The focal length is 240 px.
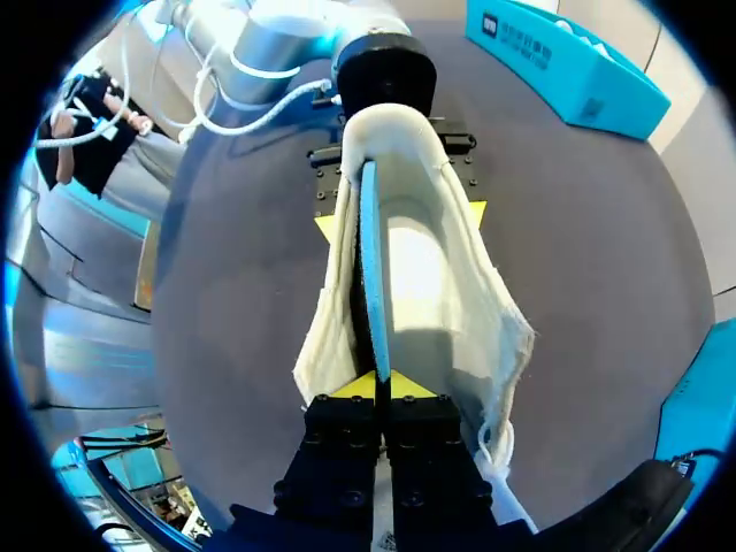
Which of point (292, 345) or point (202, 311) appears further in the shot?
point (202, 311)

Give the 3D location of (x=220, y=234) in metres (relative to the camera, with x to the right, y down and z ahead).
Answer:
(-0.191, -0.057, 0.231)

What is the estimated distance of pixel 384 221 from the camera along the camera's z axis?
0.488 feet

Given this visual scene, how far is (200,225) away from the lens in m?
0.241

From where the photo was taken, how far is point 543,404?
0.151 meters

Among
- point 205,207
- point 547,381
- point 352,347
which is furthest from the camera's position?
point 205,207

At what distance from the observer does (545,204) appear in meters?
0.193

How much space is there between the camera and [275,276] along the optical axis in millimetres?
207

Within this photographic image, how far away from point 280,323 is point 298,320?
0.019 m

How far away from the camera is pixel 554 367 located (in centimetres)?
15.8

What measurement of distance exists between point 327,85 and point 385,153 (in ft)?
0.550

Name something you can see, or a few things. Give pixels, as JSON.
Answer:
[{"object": "insole", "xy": [372, 253]}]

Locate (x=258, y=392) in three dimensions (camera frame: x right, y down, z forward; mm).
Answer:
(-114, 100, 182)

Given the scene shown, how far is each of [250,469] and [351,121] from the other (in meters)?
0.296

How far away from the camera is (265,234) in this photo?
221 mm

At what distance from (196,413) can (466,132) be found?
15.23 inches

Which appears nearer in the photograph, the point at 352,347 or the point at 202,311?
the point at 352,347

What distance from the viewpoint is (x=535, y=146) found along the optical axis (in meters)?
0.211
